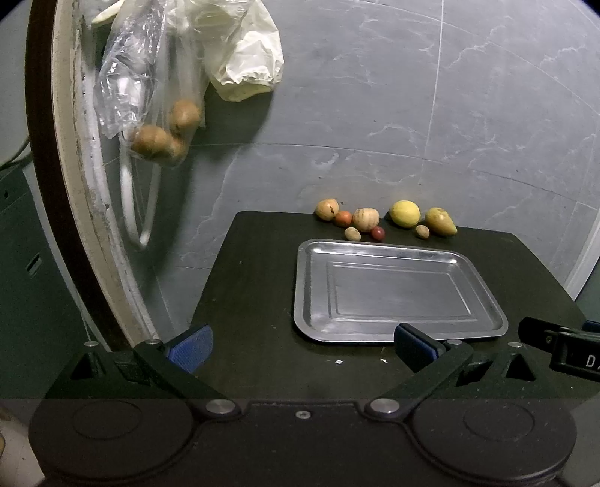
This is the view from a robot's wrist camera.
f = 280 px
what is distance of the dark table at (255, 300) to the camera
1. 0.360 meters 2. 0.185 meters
1
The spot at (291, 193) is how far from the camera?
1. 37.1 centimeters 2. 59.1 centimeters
2
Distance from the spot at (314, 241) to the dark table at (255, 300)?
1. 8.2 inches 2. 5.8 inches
2
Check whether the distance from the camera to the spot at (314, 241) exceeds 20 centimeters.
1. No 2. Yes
2
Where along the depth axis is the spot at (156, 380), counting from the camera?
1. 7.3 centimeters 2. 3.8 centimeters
1
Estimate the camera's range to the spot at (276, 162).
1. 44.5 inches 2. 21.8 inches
2
